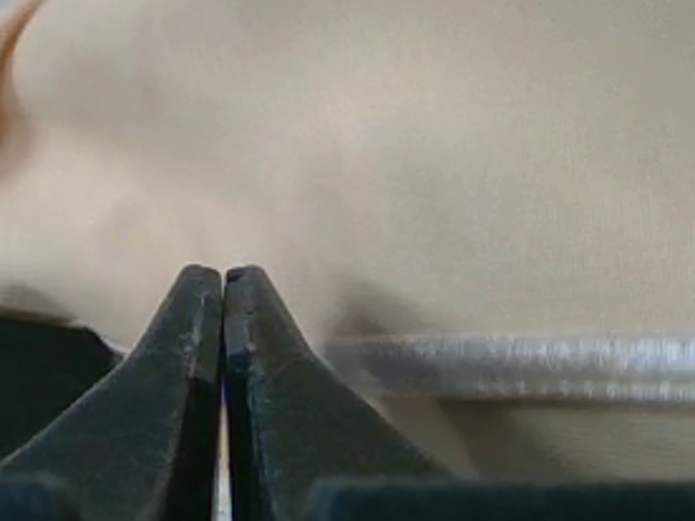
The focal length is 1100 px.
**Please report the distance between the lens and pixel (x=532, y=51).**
12.2 cm

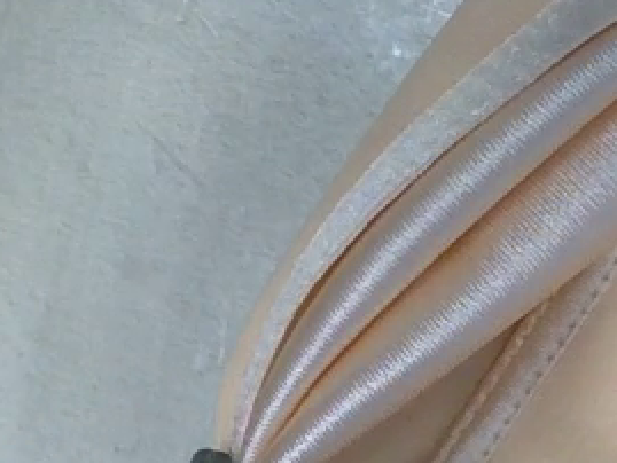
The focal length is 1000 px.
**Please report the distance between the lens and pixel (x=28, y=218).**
21.1 cm

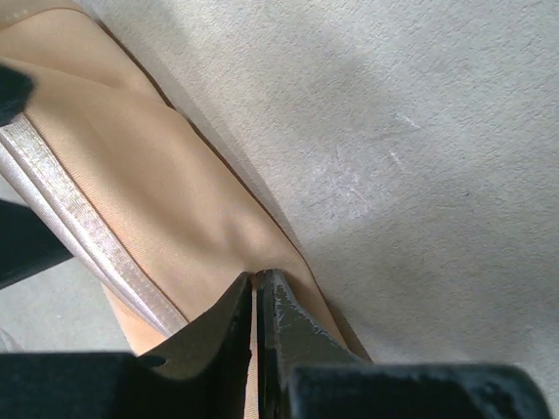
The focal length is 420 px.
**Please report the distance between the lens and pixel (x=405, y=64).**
11.7 cm

